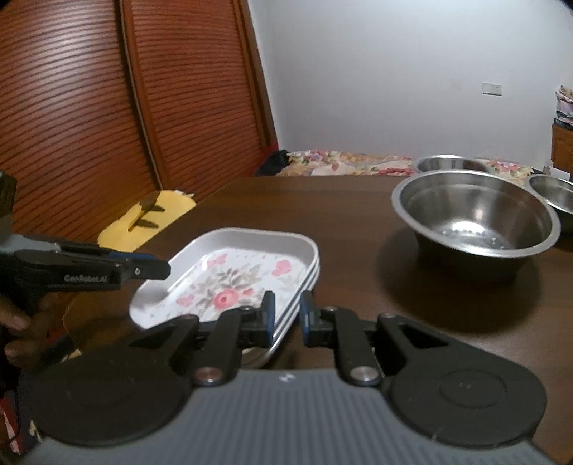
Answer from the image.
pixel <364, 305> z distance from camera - 0.211 m
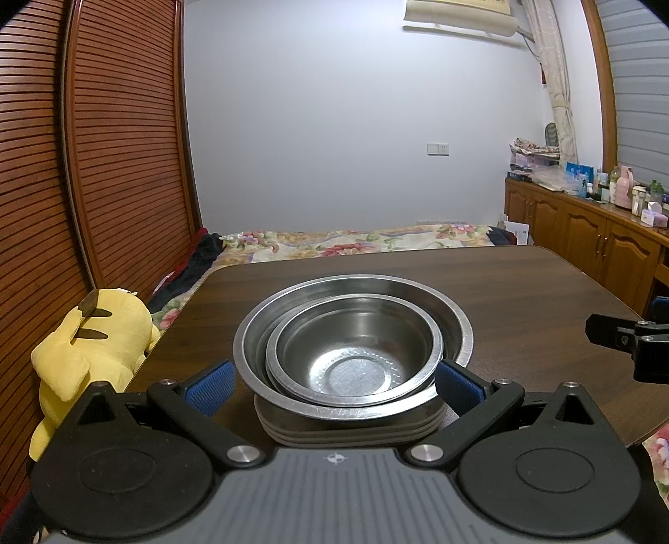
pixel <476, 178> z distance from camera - 2.107 m
